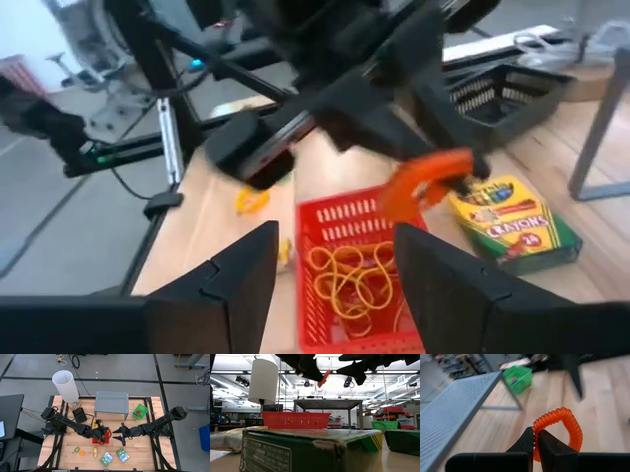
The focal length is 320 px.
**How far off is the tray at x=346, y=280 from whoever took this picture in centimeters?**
29.5cm

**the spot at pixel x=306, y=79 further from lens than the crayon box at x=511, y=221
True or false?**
False

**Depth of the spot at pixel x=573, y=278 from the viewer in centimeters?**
26.7cm

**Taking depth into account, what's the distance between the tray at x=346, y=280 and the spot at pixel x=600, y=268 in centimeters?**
21.3cm

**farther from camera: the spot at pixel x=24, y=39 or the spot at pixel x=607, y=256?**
The spot at pixel x=24, y=39

